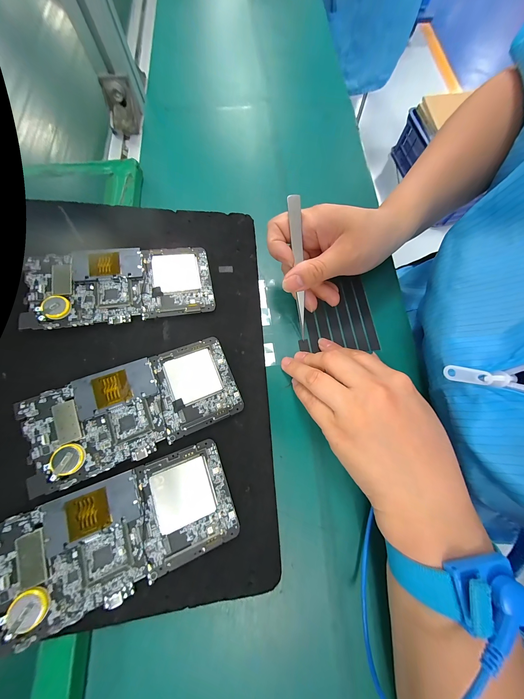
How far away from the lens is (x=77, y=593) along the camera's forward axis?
145mm

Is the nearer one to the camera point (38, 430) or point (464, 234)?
point (38, 430)

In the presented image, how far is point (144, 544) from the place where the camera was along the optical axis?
15.8 cm

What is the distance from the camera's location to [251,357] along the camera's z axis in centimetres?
21.6

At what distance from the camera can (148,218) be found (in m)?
0.24

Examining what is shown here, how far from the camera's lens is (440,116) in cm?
103.5

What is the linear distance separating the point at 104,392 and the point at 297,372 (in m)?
0.16

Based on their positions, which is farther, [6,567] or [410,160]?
[410,160]

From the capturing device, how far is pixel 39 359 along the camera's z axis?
0.18m

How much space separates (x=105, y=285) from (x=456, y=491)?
0.30m

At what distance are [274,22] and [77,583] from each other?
761 millimetres

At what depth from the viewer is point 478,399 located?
15.0cm

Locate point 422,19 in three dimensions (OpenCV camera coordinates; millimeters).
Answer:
(1001, -2053, 1408)

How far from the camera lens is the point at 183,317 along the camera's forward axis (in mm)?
218

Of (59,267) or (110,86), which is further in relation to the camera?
(110,86)

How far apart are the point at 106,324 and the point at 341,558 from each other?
0.918 feet

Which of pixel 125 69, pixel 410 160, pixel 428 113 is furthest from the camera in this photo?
pixel 410 160

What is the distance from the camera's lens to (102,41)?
0.26m

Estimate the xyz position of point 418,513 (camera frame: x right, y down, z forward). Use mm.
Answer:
(90, 94, 130)

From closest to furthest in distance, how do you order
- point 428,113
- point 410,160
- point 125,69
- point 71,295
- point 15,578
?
point 15,578 < point 71,295 < point 125,69 < point 428,113 < point 410,160

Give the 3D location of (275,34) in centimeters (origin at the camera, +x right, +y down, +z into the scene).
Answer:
(2.2, -51.7, 37.2)

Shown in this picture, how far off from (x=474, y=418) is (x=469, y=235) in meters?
0.17

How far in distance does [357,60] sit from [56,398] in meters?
1.25
